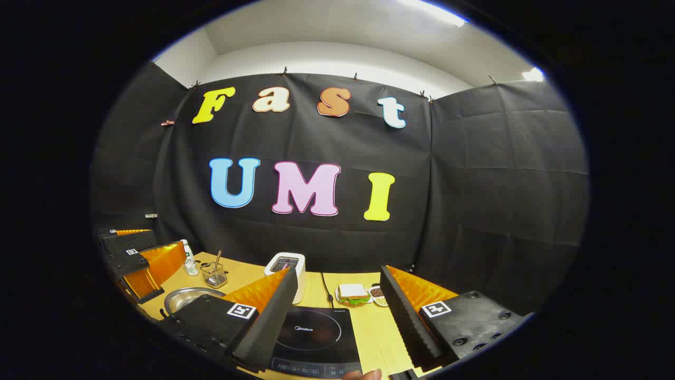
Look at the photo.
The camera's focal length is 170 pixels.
1. Is the spot at (410, 231) nearer the camera than the spot at (241, 250), or is it the reverse? Reply in plain English.
The spot at (241, 250) is the nearer one.
2. How far from the camera would you say the spot at (378, 224) is? I need it in metres. Round it. Reply in plain English.
Approximately 0.96 metres.
3. The spot at (291, 105) is how far from the camera? I need it in metres. Round it. Reply in plain English.
Roughly 0.88 metres.
4. How far is the spot at (460, 204) from me, looking through this camera? I need it in metres. Round it. Reply in plain English.
Looks like 0.79 metres.
5. Give me the depth of the spot at (244, 147). I need it in metres. Round it. Reply in plain English.
Depth: 0.83 metres.
